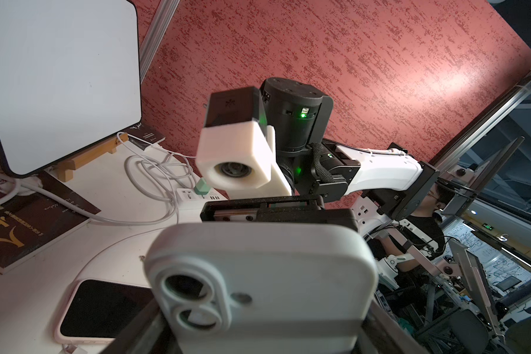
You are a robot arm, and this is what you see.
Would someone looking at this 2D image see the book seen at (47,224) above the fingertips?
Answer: yes
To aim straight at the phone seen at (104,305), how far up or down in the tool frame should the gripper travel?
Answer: 19.4cm down
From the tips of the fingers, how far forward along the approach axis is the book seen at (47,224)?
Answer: 18.2cm
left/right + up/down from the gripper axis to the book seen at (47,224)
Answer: 33.2cm left; 11.5cm down
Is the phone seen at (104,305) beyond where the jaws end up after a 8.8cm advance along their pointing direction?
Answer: yes
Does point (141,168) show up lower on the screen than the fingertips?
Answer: no
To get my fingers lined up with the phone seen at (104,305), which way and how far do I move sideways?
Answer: 22.3cm left
